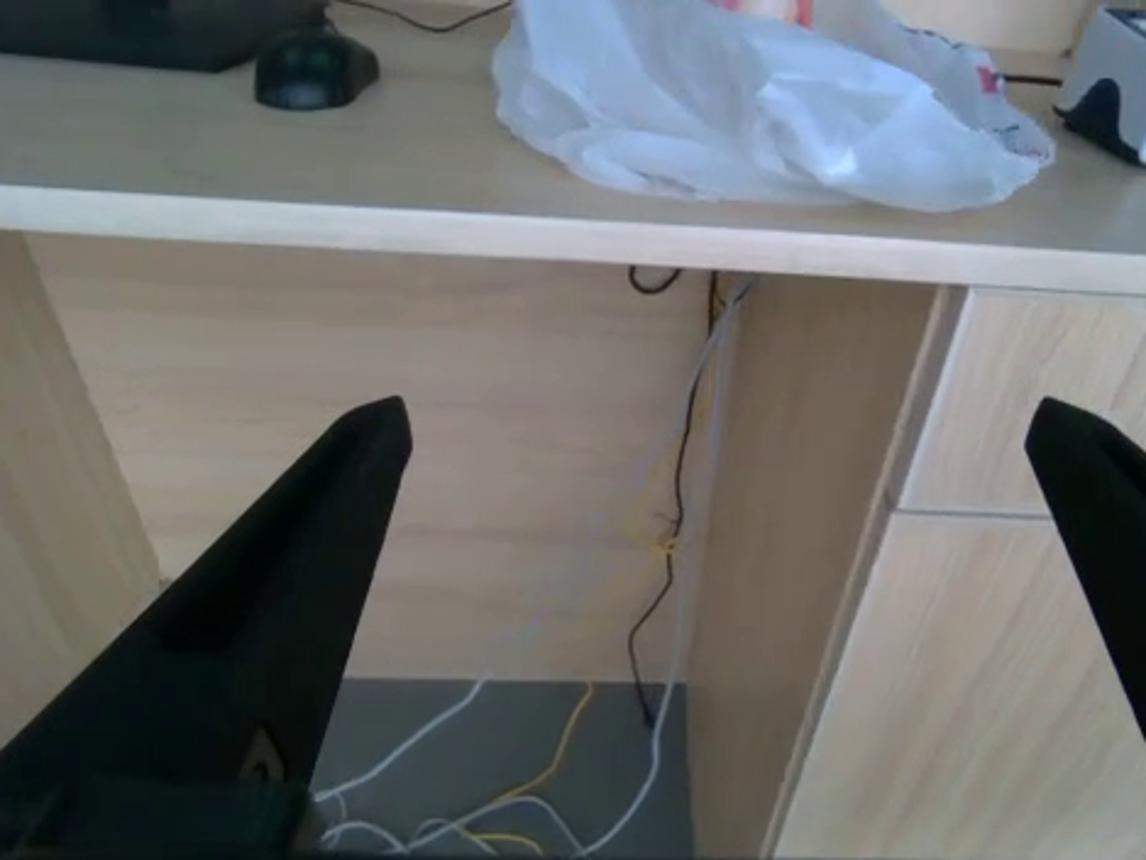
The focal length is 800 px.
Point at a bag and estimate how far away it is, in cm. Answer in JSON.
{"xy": [739, 111], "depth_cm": 29.9}
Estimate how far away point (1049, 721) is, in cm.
57.6
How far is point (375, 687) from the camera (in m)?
1.20
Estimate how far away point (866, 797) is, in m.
0.61
